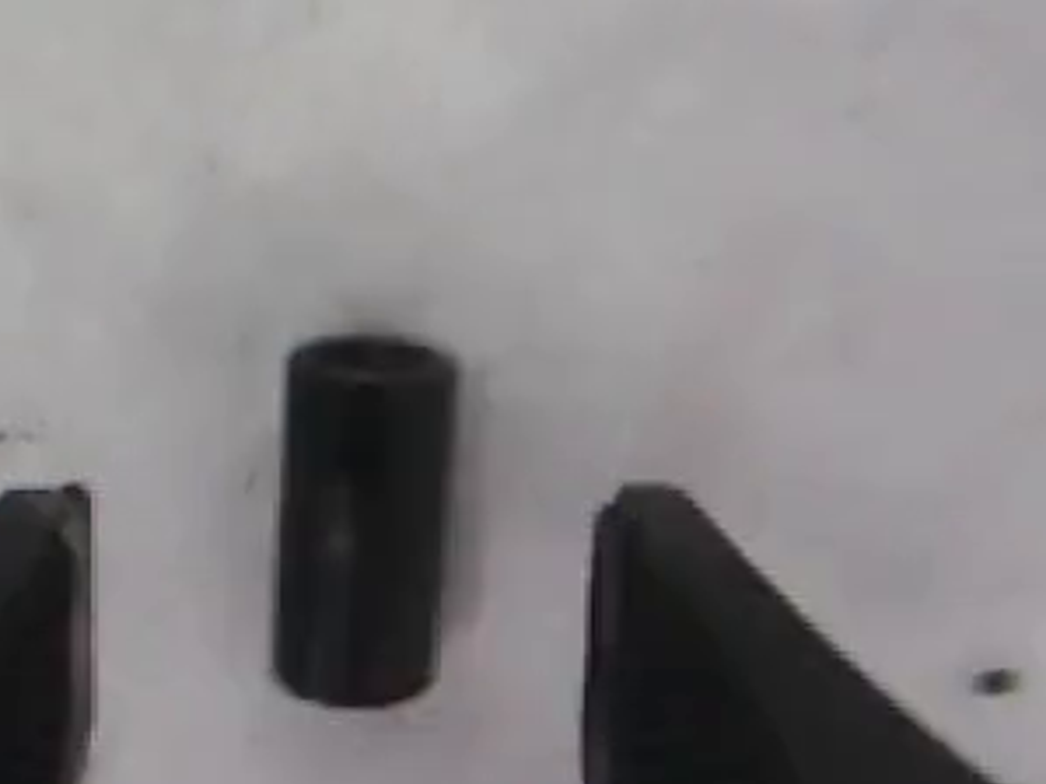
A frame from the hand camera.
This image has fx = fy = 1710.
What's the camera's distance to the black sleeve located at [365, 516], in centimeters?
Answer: 19.7cm
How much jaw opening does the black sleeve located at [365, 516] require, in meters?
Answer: 0.020m
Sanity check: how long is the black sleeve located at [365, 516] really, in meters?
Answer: 0.043m
